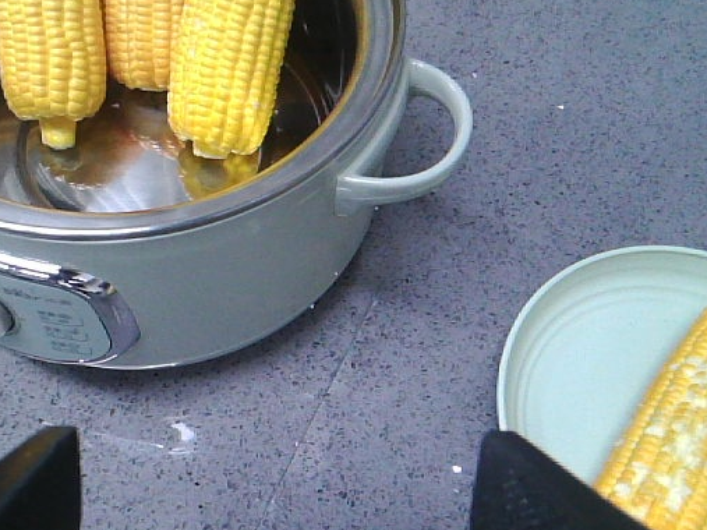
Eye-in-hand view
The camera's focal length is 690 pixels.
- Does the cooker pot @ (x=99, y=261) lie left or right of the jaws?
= left
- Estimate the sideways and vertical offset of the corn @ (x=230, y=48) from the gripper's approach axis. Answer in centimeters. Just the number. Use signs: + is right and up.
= [-2.3, 6.8]
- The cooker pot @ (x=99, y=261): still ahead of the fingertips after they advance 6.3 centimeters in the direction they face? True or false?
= True.
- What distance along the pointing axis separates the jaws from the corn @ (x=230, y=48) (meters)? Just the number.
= 0.224
